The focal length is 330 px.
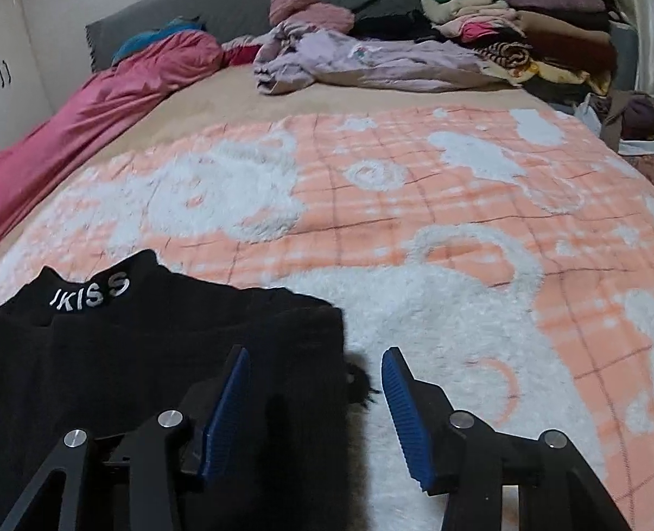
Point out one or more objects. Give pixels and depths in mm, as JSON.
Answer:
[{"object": "blanket", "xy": [482, 220], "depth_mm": 248}]

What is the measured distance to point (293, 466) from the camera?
0.398 ft

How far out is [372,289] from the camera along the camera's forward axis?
0.21 meters

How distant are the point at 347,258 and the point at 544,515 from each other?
20.3 centimetres

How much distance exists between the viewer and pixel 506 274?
201 mm

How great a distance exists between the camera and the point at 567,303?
17.5 centimetres

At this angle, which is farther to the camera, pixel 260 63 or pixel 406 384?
pixel 260 63

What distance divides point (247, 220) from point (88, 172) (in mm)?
520

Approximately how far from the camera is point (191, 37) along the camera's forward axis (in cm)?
117.3

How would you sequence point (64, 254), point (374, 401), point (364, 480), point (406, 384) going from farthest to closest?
point (64, 254), point (374, 401), point (364, 480), point (406, 384)

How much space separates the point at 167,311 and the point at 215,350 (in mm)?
59

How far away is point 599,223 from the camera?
0.755ft

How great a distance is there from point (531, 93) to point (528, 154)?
1116 mm

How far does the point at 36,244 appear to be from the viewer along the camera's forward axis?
0.36 metres

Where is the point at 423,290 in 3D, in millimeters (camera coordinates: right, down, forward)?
(61, 16, 203)

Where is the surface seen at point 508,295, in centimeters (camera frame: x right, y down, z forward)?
(11.5, 1.9, 18.8)

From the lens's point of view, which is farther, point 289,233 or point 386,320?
point 289,233

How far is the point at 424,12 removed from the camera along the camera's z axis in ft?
4.34
